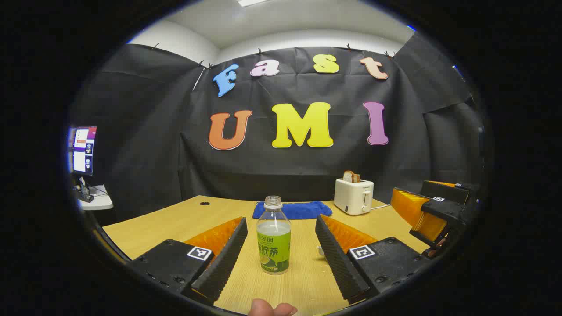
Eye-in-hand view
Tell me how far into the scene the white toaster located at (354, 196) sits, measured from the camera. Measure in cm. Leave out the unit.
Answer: 48.3
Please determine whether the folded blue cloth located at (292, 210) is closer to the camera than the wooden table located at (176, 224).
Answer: no
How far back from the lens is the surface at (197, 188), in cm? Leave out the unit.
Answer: 77.9
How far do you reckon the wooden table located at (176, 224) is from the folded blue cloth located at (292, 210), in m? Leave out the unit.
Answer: 0.462
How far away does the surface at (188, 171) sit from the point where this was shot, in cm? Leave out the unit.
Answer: 77.4
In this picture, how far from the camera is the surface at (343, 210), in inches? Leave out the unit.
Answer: 21.2
